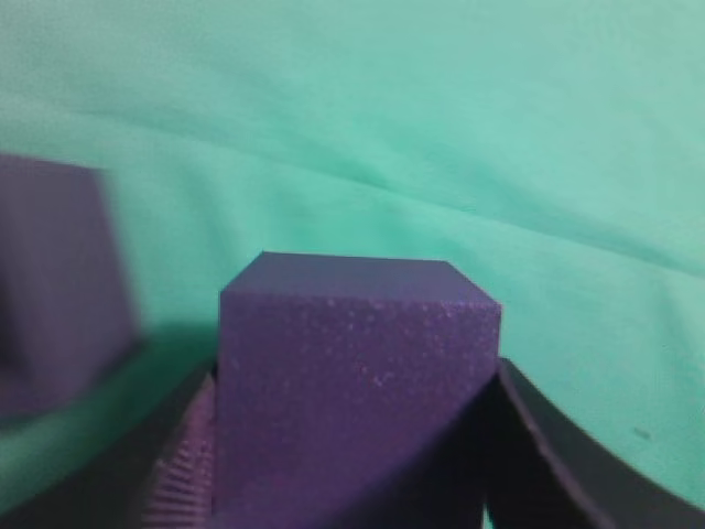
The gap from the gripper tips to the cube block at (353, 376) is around 14 mm.
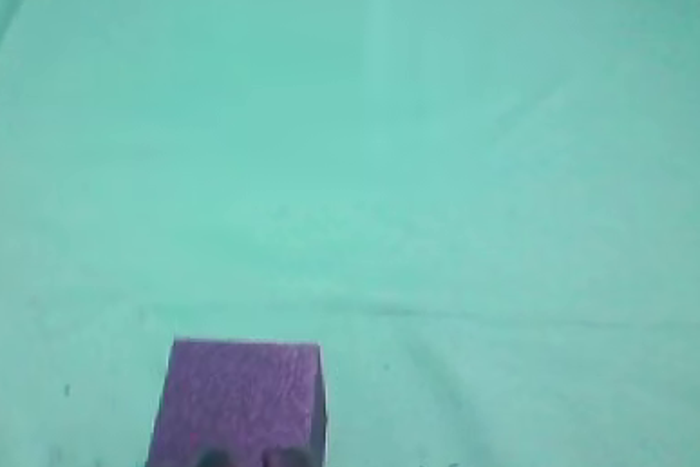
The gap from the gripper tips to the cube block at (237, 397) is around 197 mm.
